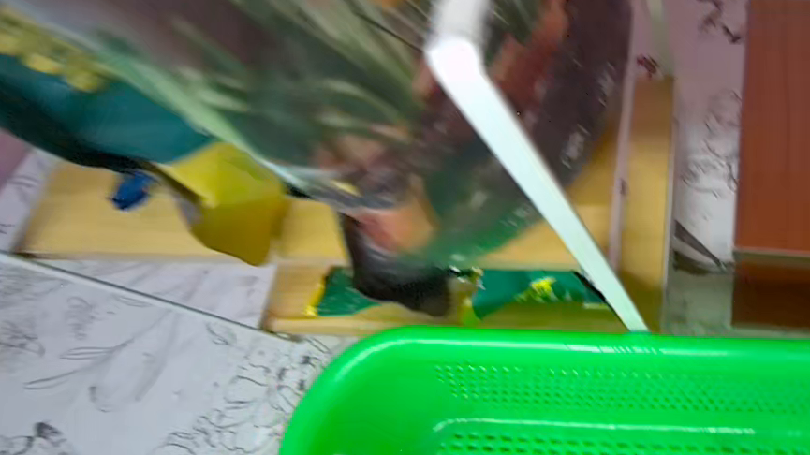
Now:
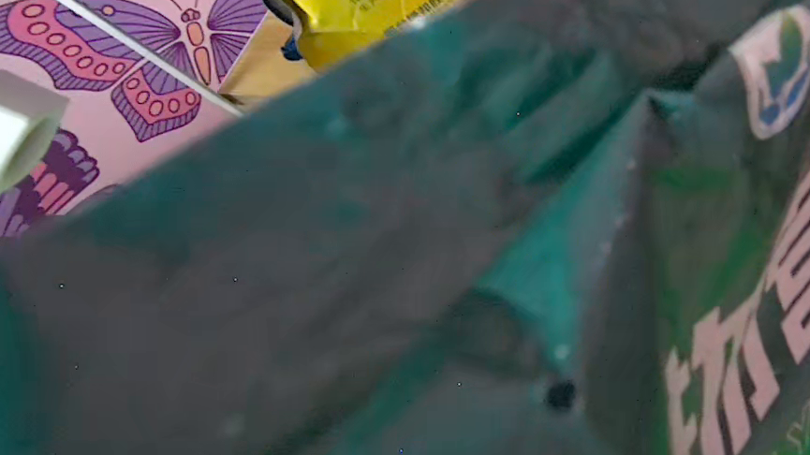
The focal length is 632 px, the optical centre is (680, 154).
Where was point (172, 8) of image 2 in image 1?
out of view
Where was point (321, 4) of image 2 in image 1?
[214, 185]
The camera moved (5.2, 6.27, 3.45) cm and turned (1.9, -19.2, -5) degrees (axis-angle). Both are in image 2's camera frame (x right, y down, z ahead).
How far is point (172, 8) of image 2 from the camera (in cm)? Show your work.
Same point in image 1: out of view, so can't triangulate
Depth: about 66.1 cm
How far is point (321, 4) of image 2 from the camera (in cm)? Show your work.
Same point in image 1: (214, 185)
Lens distortion: small, but non-square pixels can throw off triangulation
Depth: about 24.7 cm
